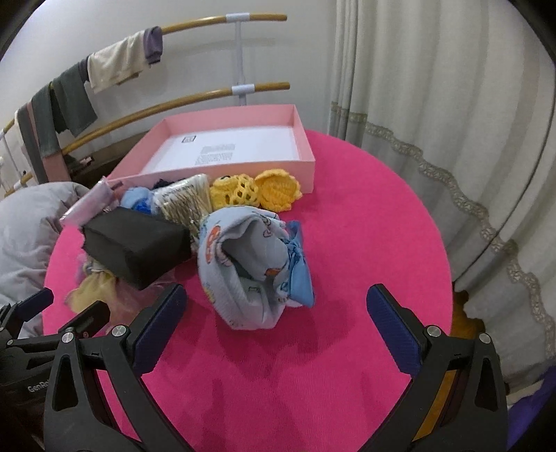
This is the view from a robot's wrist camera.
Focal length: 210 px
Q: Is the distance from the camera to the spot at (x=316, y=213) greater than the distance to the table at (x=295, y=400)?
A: yes
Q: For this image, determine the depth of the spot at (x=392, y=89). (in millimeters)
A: 962 mm
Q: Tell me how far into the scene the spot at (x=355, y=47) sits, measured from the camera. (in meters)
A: 0.981 m
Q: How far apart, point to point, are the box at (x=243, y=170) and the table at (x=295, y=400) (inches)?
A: 9.2 in
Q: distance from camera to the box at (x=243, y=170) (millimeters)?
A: 241 mm
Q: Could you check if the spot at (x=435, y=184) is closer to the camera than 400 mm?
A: no
